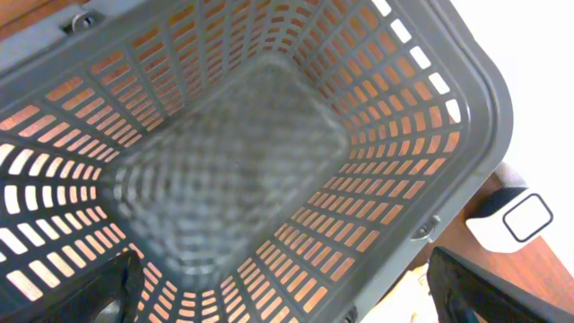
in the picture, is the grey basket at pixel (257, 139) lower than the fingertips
No.
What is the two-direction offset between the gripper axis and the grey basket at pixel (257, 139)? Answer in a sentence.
Move the gripper 4.9 cm left and 10.1 cm down.
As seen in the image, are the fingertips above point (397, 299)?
Yes.
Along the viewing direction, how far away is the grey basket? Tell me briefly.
About 46.8 cm.
